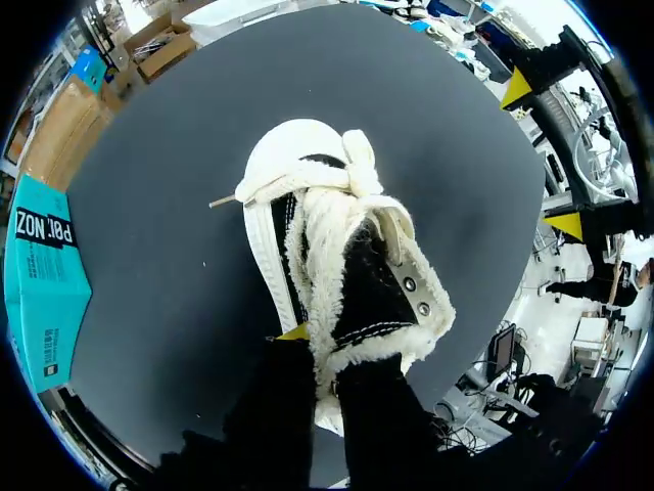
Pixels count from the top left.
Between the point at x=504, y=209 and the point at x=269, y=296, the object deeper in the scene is the point at x=504, y=209.
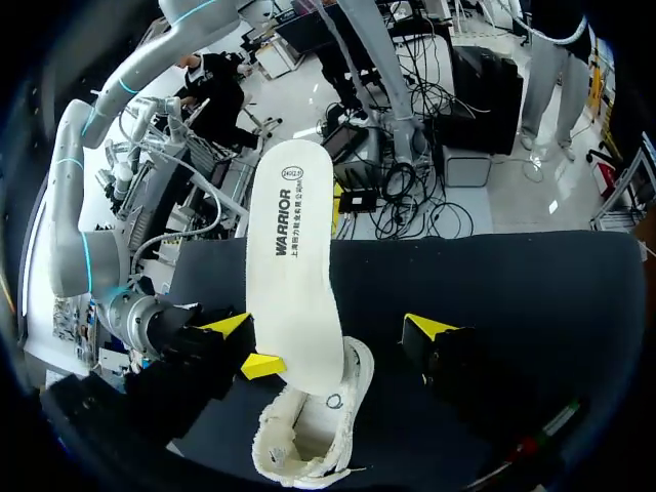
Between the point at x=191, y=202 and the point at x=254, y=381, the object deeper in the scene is the point at x=191, y=202.
